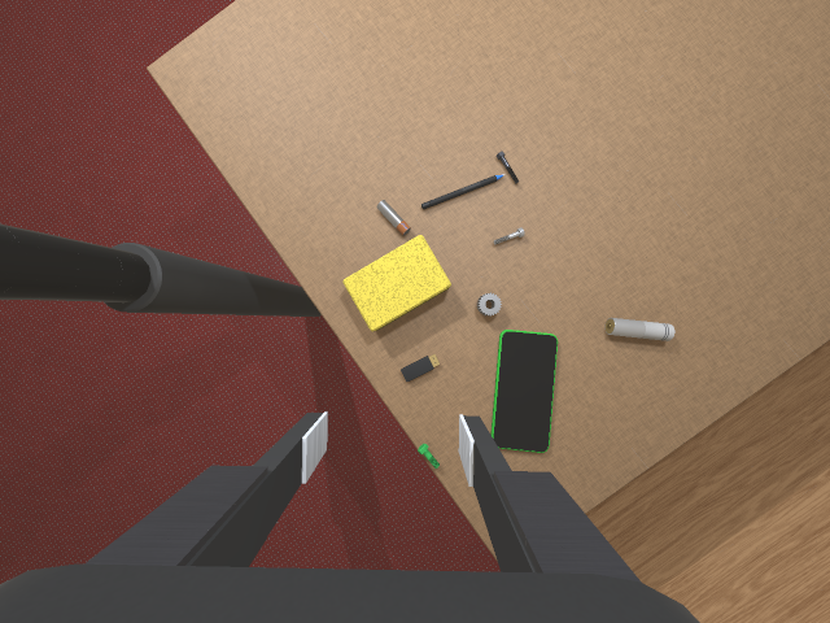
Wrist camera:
Left or right: where is the bolt at [428, 454] relative to the jaws?
Answer: Right.
Is the bolt at [518, 232] located at the right of the gripper, in this picture?
Answer: Yep.
Determine, in the wrist camera frame, whether the TCP must shift up or down to point straight at the bolt at [428, 454].
Answer: Down.
How far should I advance the hand so its fingertips are level with the bolt at [518, 232]? (in cm)
Answer: About 23.5 cm.
Quick one: is the gear leftward of the tool tip?
Answer: Nope.
